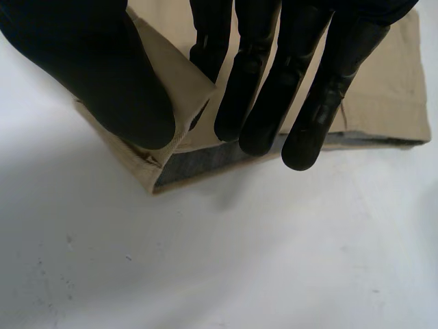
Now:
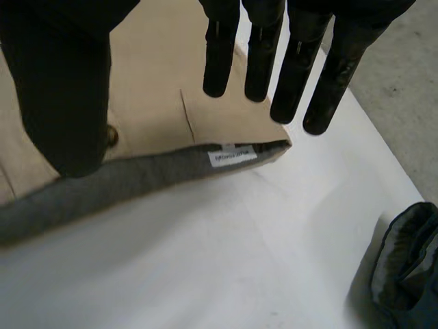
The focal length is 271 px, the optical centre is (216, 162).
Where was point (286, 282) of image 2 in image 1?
[390, 262]
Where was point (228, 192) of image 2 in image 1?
[336, 154]
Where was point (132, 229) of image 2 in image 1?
[241, 176]
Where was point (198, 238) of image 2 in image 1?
[304, 197]
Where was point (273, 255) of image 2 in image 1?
[378, 230]
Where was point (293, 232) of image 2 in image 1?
[402, 210]
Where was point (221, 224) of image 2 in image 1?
[327, 187]
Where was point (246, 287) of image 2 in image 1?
[349, 258]
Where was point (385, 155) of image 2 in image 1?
out of view
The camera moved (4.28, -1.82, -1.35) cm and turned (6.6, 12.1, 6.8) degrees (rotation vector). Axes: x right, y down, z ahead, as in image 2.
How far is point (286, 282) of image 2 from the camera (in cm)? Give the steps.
Match in image 1: (390, 262)
Lens distortion: small
Without the rotation = (390, 262) rotated by (-6.6, -12.1, -6.8) degrees = (335, 269)
Disparity in x = 335 - 286 = 49 px
Pixels from centre = 335 - 216 = 119 px
Depth = (focal length × move right - pixels from centre × move ahead) / disparity = (271 × 4.28 - 119 × (-1.35)) / 49 = (1159.88 - (-160.65)) / 49 = 1320.53 / 49 = 26.9 cm
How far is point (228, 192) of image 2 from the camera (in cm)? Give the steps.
Match in image 1: (336, 154)
Lens distortion: small
Without the rotation = (336, 154) rotated by (-6.6, -12.1, -6.8) degrees = (273, 175)
Disparity in x = 273 - 228 = 45 px
Pixels from centre = 273 - 216 = 57 px
Depth = (focal length × move right - pixels from centre × move ahead) / disparity = (271 × 4.28 - 57 × (-1.35)) / 45 = (1159.88 - (-76.95)) / 45 = 1236.83 / 45 = 27.5 cm
